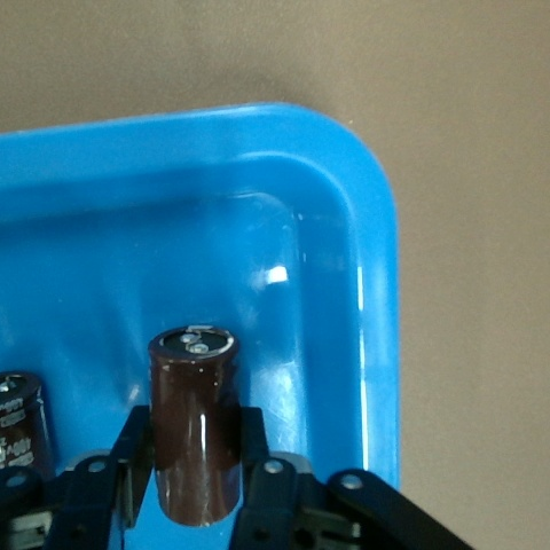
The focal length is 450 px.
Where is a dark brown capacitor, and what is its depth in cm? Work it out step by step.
Position in the image: (195, 430)
Edge pixels: (193, 325), (197, 526)
Span in pixels = sqrt((197 - 193)**2 + (526 - 325)**2) = 201 px
Real span ~ 6.5 cm
Depth = focal length * real span / span in pixels = 450 * 6.5 / 201 = 14.6 cm
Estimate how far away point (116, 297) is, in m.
0.156
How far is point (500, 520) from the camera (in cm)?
18.5
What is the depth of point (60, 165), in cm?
11.4
